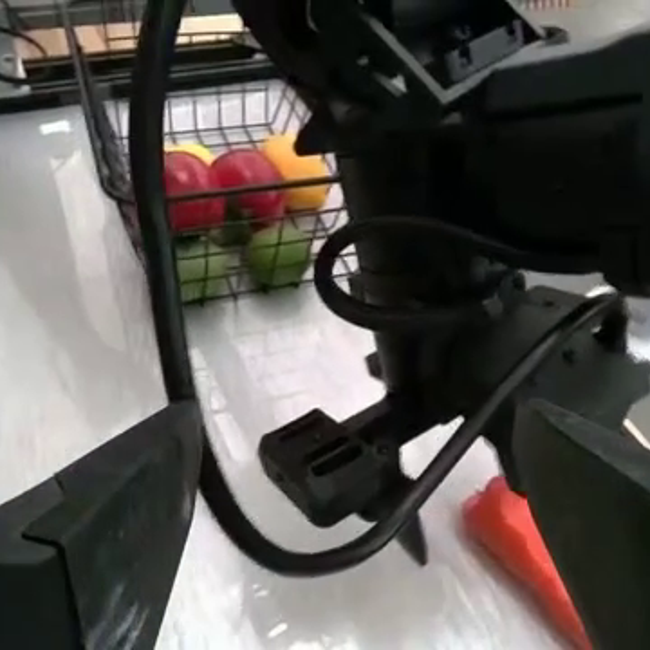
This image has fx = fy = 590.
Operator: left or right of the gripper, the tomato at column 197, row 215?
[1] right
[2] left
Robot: 2
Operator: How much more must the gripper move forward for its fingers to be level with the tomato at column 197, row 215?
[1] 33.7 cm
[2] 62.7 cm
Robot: 1
